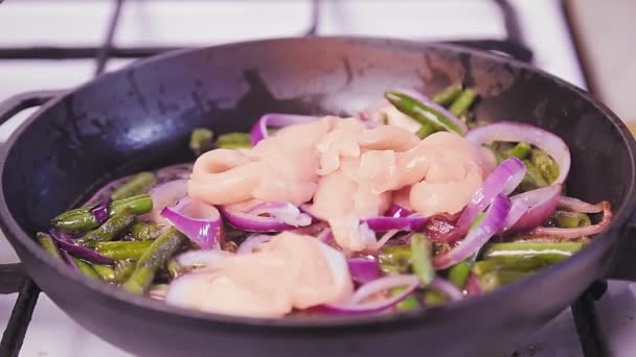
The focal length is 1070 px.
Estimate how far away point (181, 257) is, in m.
0.429
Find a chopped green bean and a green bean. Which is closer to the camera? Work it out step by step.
Chopped green bean: pixel (529, 254), depth ~ 41.0 cm
Green bean: pixel (90, 220), depth ~ 45.1 cm
Compare the depths: 41.0 < 45.1
Closer to the camera: chopped green bean
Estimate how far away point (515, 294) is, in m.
0.355
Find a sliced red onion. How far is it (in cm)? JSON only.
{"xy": [528, 138], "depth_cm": 48.0}
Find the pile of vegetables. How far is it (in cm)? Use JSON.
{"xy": [405, 252], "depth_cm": 41.3}
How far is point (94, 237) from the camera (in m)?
0.444
